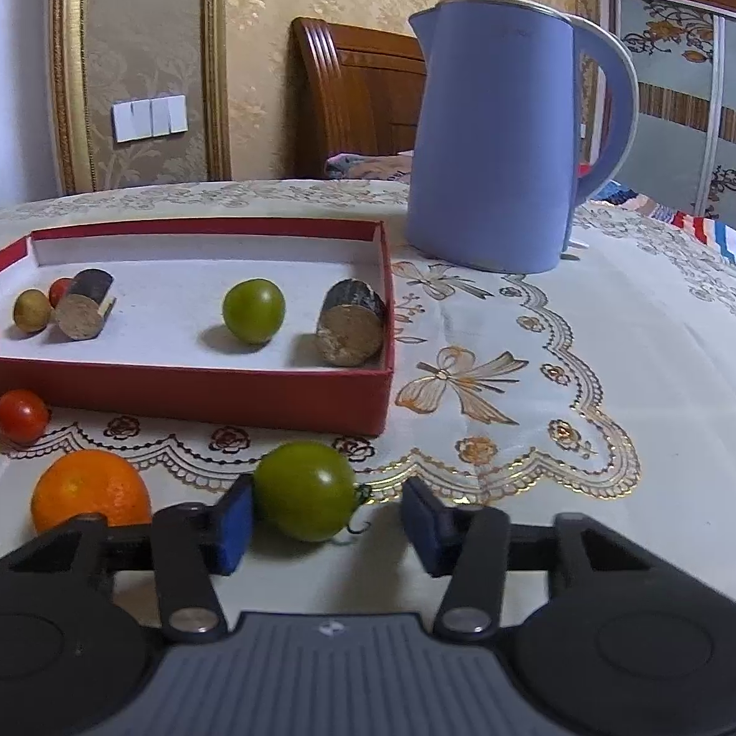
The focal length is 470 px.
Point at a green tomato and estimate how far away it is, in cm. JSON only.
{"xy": [306, 492], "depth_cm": 12.7}
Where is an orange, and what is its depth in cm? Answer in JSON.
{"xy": [91, 490], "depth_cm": 13.3}
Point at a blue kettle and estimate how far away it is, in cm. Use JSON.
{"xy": [493, 141], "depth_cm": 31.5}
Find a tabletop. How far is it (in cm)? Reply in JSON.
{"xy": [624, 353], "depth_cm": 25.8}
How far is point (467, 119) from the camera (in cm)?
31.6
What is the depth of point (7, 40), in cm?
62.4
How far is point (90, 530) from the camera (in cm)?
8.0
